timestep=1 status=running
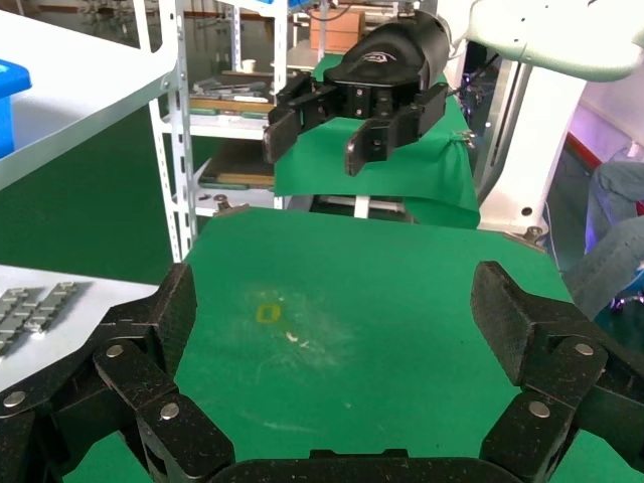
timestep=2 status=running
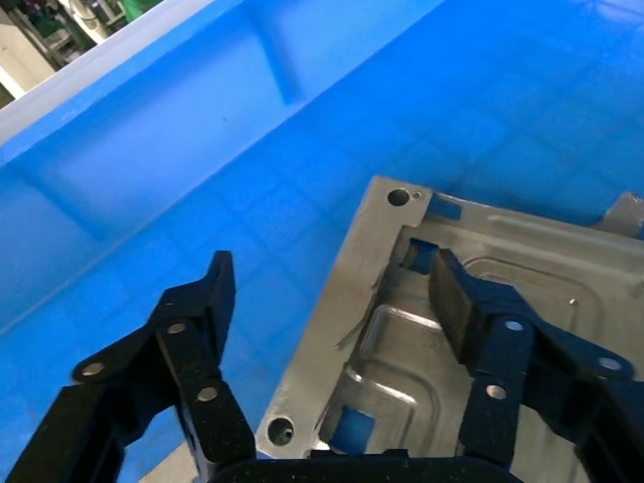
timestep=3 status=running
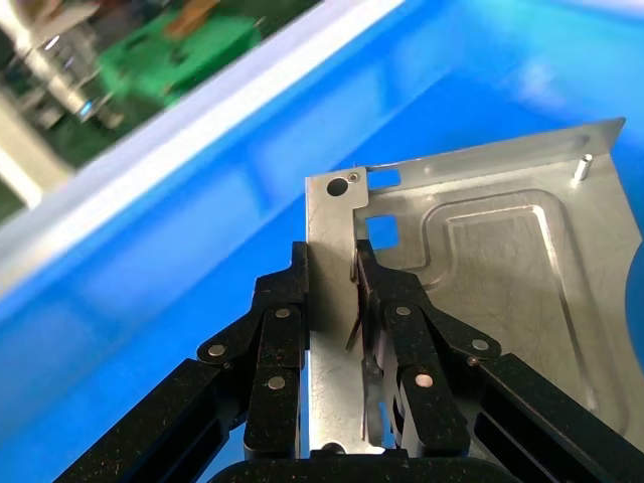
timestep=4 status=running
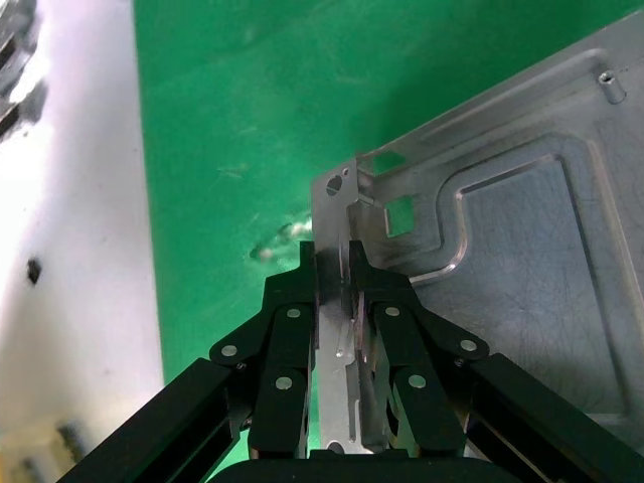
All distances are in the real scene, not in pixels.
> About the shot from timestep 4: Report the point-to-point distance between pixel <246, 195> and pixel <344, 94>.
about 7.4cm
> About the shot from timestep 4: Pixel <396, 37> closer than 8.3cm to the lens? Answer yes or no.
no
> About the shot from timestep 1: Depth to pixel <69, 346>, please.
about 66.2cm
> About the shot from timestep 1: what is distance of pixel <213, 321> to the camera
about 56.9cm
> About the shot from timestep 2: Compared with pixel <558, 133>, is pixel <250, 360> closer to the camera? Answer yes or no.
yes
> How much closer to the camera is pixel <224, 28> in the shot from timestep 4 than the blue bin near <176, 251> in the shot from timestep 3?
4.4cm
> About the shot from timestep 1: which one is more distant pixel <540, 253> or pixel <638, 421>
pixel <540, 253>
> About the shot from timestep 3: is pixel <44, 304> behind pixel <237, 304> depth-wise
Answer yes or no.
no
